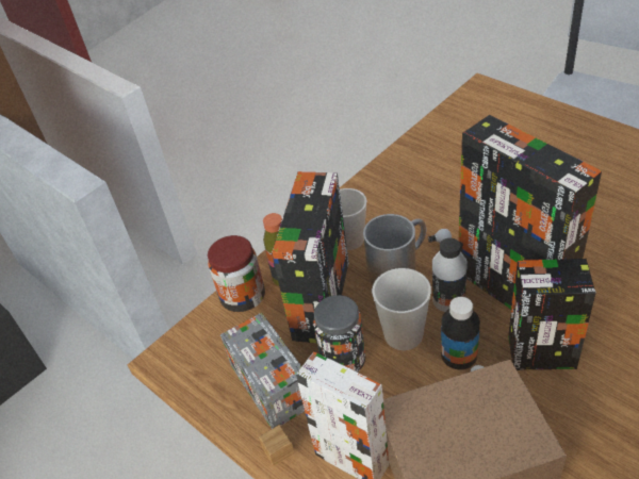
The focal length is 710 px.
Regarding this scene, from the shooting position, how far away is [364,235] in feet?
3.637

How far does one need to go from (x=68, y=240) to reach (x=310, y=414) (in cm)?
122.3

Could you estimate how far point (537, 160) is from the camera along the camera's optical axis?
90.2 centimetres

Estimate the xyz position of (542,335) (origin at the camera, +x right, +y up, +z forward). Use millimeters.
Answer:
(301, -130, 957)

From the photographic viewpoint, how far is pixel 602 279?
3.662ft

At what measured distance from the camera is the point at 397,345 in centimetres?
105.6

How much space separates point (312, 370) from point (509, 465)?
0.257 m

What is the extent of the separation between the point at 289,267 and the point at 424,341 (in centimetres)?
25.0

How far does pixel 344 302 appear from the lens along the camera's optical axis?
0.991m

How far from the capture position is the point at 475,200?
101.7 centimetres

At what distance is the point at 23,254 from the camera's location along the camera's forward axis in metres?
2.446

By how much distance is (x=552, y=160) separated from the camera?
2.950 feet

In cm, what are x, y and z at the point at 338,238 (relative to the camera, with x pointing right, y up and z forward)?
(2.9, 0.1, 109.5)

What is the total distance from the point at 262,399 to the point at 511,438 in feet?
1.051

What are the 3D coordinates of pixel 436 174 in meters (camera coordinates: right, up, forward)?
(0.219, 0.123, 1.337)

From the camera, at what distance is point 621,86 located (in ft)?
7.241

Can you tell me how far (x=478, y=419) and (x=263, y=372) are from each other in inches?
11.47

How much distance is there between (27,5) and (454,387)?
2.236m
